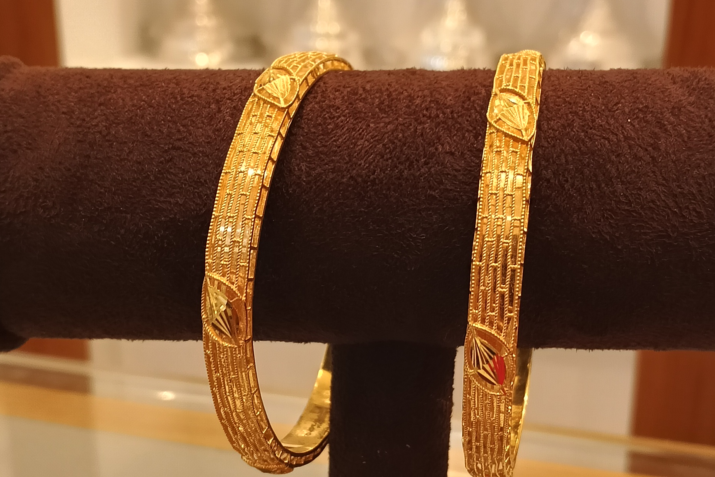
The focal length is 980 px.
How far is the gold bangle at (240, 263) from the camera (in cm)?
15.9
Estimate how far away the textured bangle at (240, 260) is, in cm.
15.9
